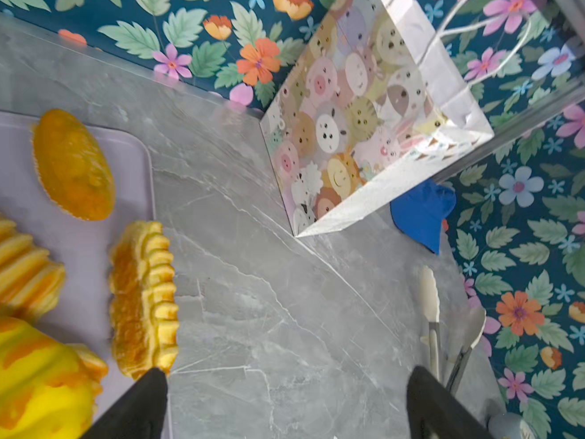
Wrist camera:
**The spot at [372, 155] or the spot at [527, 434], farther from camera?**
The spot at [527, 434].

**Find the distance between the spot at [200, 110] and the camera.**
47.3 cm.

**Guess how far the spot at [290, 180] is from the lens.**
47.8 cm.

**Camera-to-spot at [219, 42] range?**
45.3 cm.

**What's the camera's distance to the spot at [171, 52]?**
45.5 cm.

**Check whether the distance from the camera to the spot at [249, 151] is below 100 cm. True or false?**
True.

